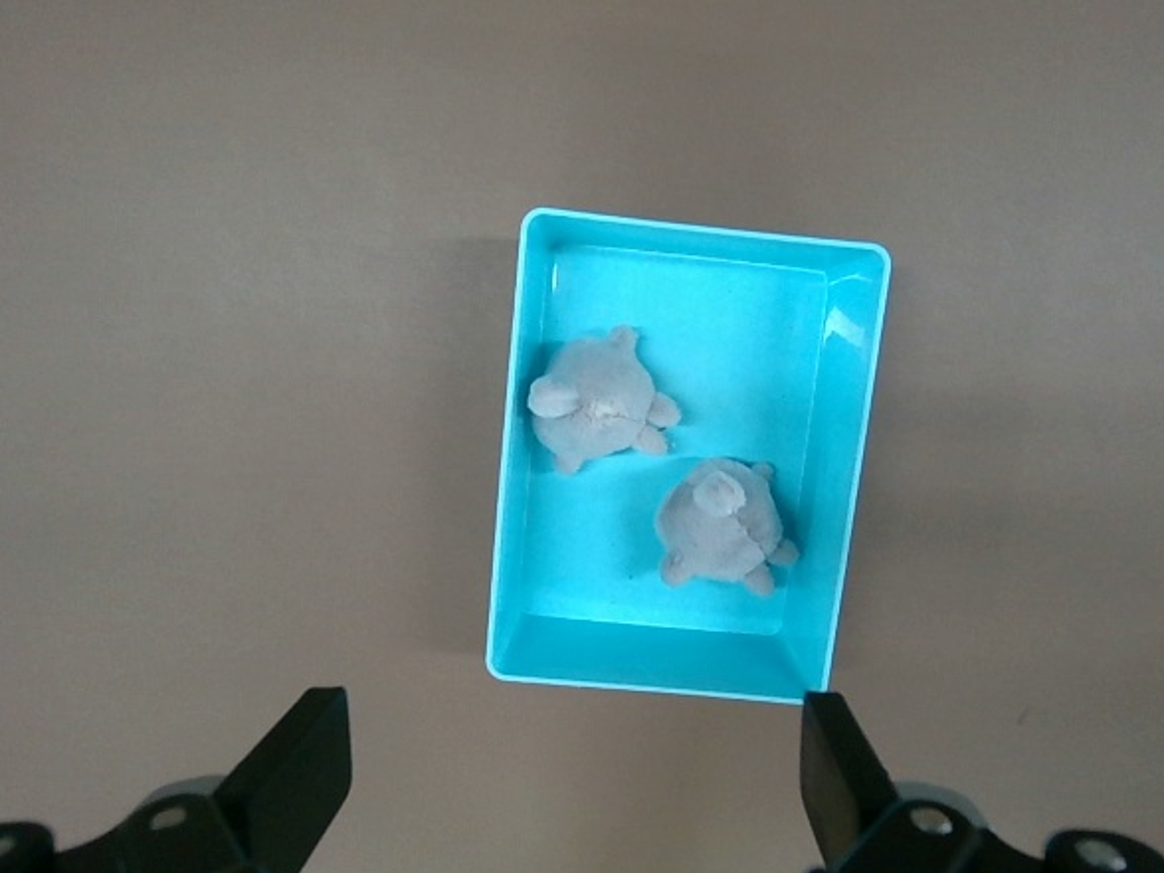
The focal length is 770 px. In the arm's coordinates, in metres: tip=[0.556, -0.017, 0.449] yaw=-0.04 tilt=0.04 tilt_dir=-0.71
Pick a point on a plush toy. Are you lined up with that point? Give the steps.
Plush toy: pixel (598, 406)
Where the gripper would land: (594, 459)
Gap right in the picture: about 0.004 m
Gap up in the picture: about 0.047 m
Picture right, in the arm's axes = (cos(yaw), sin(yaw)) = (cos(-0.04), sin(-0.04)) = (0.999, -0.040)
Picture up, in the arm's axes = (-sin(yaw), cos(yaw)) = (0.040, 0.999)
Move = gap right * picture right + gap up * picture up = 0.004 * (0.999, -0.040) + 0.047 * (0.040, 0.999) = (0.006, 0.047) m
Target = tip + move = (0.556, -0.017) + (0.006, 0.047) = (0.562, 0.030) m
Distance to move = sqrt(0.006^2 + 0.047^2) = 0.047 m
Lined up (within 0.02 m)? 0.047 >= 0.02, so no
